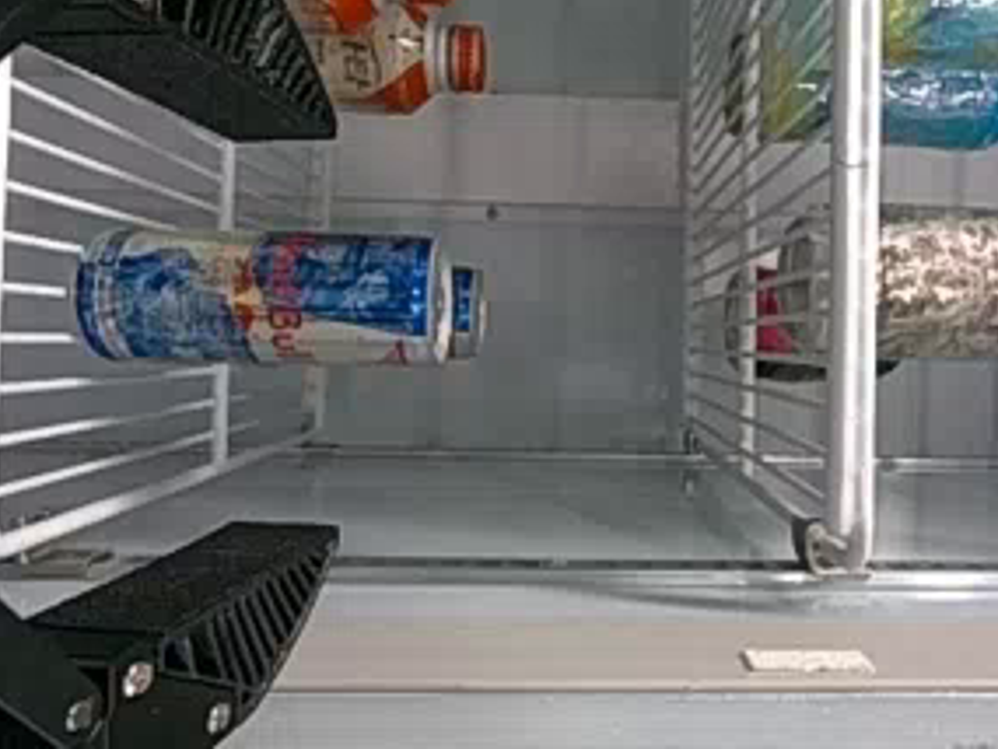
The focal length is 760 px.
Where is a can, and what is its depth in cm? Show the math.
Location: (278, 299)
Opposite edges: (262, 236), (262, 362)
Span in pixels = 362 - 236 = 126 px
Real span ≈ 4.9 cm
Distance from the camera = focal length × real span / span in pixels = 760 × 4.9 / 126 = 29.6 cm
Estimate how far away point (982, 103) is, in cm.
42.8
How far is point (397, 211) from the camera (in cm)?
57.5
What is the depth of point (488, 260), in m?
0.58
